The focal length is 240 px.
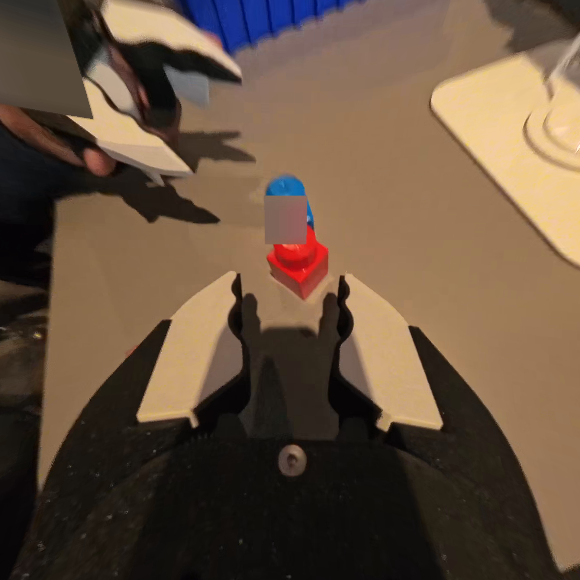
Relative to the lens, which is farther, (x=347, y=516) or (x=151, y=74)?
(x=151, y=74)

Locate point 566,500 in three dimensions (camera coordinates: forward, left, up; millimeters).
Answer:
(132, -151, -114)

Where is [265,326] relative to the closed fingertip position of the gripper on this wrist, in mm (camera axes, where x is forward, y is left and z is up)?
(46, 20, -37)

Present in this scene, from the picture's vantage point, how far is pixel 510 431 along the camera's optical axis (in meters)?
0.147

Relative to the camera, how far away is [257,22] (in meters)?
0.311

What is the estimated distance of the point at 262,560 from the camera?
0.126 ft

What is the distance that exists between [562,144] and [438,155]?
89 mm

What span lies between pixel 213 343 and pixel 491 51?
1.344 ft

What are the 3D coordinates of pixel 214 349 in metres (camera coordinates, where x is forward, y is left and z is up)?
(0.079, 0.025, -0.019)

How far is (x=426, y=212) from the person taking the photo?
0.679ft

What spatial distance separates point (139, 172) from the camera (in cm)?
27.1

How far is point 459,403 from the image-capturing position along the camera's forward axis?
0.218 feet

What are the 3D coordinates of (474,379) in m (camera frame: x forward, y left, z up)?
(0.159, -0.120, -0.059)

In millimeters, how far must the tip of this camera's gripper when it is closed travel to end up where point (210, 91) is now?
306

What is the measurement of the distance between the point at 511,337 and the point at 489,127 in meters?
0.195

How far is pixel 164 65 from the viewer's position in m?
0.171

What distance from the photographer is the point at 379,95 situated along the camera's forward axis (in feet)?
0.862

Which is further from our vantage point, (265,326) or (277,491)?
(265,326)

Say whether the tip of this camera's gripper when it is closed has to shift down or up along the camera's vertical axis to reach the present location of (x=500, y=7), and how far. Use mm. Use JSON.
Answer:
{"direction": "up", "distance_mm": 326}

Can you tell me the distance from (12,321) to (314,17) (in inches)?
19.59

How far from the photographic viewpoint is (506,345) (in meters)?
0.163

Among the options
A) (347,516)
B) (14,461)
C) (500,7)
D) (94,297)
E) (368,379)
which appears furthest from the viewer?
(500,7)

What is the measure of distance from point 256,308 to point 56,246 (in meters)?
0.225

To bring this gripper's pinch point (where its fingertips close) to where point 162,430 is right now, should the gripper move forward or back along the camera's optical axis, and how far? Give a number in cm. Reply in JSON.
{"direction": "back", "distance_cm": 8.7}

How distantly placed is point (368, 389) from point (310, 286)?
0.383 ft

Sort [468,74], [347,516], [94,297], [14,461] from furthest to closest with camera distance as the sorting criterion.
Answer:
[468,74]
[94,297]
[14,461]
[347,516]

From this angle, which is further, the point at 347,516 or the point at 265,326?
the point at 265,326
